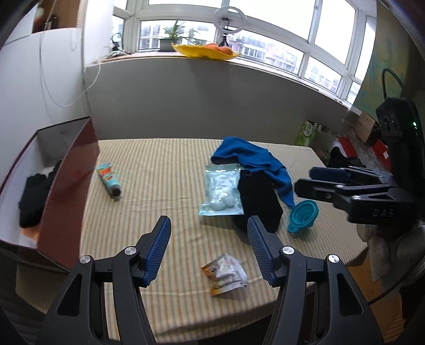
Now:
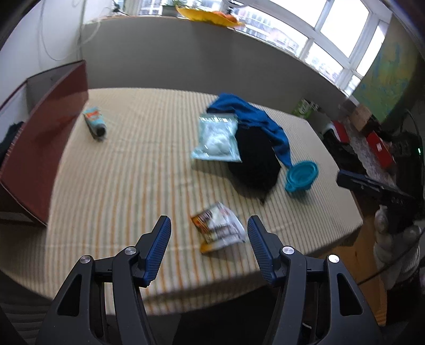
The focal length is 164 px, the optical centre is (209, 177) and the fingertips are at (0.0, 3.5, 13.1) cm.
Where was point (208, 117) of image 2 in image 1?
[212, 169]
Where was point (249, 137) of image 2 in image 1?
[252, 184]
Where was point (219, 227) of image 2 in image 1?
[225, 276]
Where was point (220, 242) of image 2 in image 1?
[226, 288]
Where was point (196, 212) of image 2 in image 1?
[205, 263]
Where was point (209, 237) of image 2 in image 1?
[217, 284]
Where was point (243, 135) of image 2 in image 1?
[245, 183]
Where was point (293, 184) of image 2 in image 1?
[295, 224]
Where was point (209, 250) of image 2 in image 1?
[217, 293]
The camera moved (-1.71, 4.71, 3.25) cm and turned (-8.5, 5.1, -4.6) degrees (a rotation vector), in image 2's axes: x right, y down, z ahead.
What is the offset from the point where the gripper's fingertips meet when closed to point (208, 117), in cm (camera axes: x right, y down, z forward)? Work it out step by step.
In image 1: (212, 169)
Lens distortion: too large to triangulate
Depth by eye ~ 30.1 cm
Right of the camera ~ -0.2 cm
Down from the camera ~ -11.4 cm
Offset = (right, down, depth) - fingertips = (-0.2, -11.4, 30.1) - (0.0, 3.5, 13.1) = (-0.2, -14.9, 17.0) cm
Would closing now pinch that exact spot? no
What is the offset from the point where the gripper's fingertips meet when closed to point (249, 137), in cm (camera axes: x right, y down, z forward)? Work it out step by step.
In image 1: (252, 184)
Lens distortion: too large to triangulate
Depth by eye ~ 28.3 cm
Right of the camera ~ 7.2 cm
Down from the camera ~ -7.2 cm
Offset = (right, down, depth) - fingertips = (7.2, -7.2, 28.3) - (0.0, 3.5, 13.1) = (7.2, -10.7, 15.2) cm
Would closing now pinch that exact spot? no
